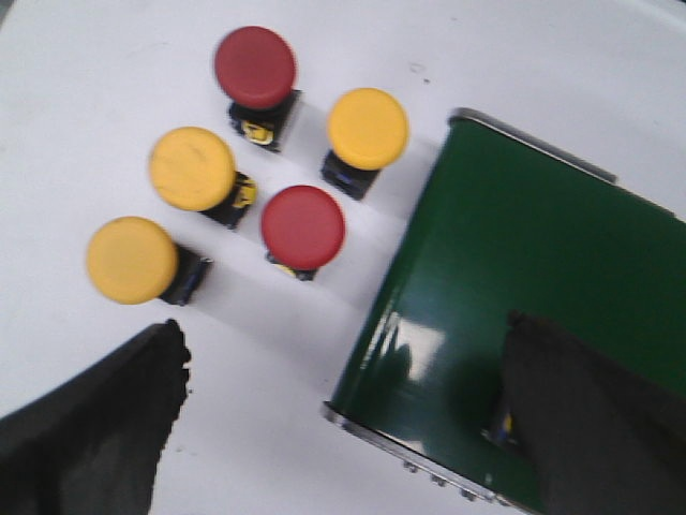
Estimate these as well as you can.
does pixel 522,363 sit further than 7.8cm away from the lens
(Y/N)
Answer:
Y.
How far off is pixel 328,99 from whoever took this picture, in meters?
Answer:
Approx. 0.318m.
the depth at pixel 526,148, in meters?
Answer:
Approx. 0.248m.
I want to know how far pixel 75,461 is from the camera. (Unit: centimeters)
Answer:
Approx. 7.2cm.
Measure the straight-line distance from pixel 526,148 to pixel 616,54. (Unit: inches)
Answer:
Approx. 5.6in.
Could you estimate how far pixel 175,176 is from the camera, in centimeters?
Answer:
Approx. 23.2cm.
